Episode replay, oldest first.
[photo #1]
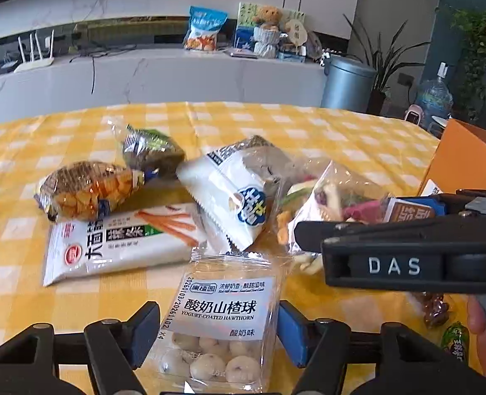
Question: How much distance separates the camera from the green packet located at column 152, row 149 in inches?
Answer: around 9.5 inches

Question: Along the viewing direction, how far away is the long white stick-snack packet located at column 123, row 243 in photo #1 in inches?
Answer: around 7.9 inches

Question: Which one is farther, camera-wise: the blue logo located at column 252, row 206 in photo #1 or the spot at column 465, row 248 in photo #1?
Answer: the blue logo located at column 252, row 206 in photo #1

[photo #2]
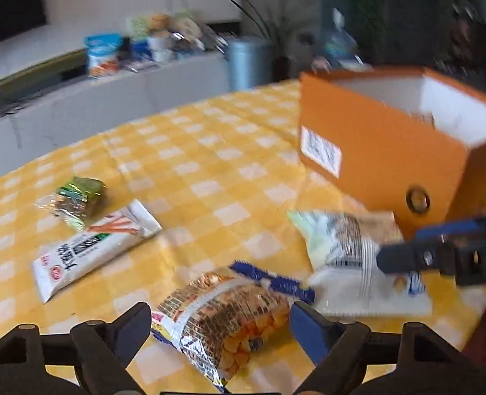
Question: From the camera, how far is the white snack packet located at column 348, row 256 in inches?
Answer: around 7.7 inches

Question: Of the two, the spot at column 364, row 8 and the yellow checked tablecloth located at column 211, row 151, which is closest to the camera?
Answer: the yellow checked tablecloth located at column 211, row 151

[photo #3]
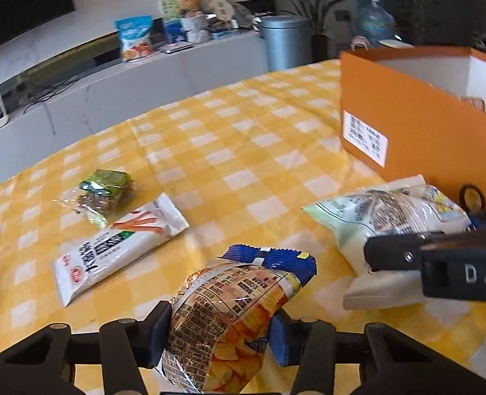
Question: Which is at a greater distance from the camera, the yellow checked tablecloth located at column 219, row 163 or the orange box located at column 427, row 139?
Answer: the yellow checked tablecloth

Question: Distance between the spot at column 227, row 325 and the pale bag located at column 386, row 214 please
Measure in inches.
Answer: around 4.3 inches

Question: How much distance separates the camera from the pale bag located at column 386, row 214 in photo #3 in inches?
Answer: around 6.6 inches

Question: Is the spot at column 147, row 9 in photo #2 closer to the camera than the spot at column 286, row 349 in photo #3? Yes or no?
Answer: no

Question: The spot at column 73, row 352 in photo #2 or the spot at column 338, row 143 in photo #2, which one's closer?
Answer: the spot at column 73, row 352 in photo #2

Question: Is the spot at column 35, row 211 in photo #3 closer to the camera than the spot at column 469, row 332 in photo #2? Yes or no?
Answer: no

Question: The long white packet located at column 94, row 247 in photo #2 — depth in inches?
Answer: around 10.3 inches

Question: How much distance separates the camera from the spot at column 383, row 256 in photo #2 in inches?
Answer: around 6.7 inches

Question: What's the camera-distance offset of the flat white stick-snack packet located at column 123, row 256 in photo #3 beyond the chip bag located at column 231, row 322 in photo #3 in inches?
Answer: around 5.0 inches

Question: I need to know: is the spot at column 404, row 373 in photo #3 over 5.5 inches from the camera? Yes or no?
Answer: no

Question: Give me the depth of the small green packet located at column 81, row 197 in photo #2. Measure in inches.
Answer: around 11.7 inches

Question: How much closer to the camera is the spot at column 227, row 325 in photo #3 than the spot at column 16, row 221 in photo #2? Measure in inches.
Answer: 7.9 inches

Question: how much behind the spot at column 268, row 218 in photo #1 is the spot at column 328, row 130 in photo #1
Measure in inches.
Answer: around 9.4 inches

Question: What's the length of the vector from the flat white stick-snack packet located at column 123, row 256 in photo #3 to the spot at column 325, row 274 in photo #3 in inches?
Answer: around 6.5 inches

